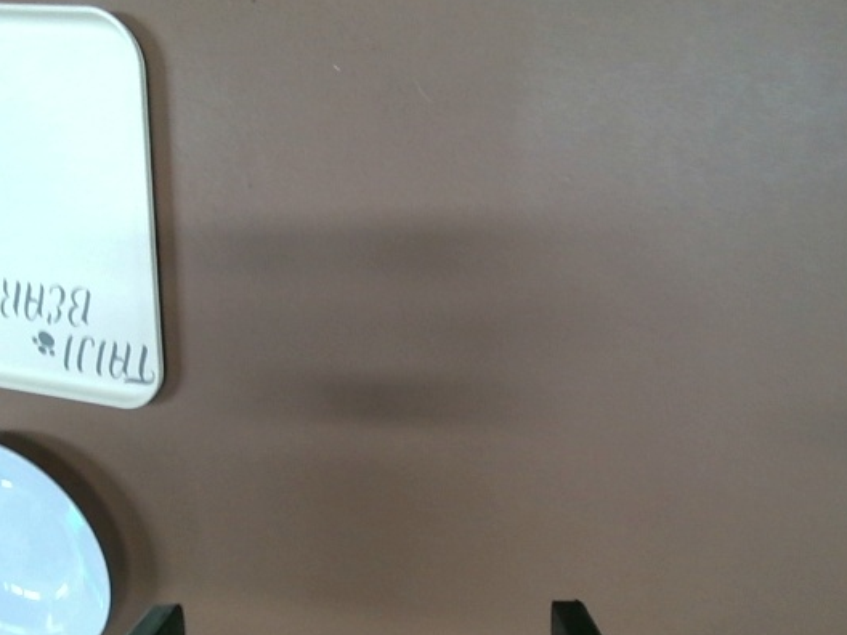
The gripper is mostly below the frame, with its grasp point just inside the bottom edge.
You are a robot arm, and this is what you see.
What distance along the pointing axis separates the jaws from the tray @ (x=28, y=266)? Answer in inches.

Approximately 12.3 in.

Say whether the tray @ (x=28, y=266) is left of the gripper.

Yes.

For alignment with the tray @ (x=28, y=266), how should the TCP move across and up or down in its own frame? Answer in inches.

10.7 in left, then 4.5 in up.

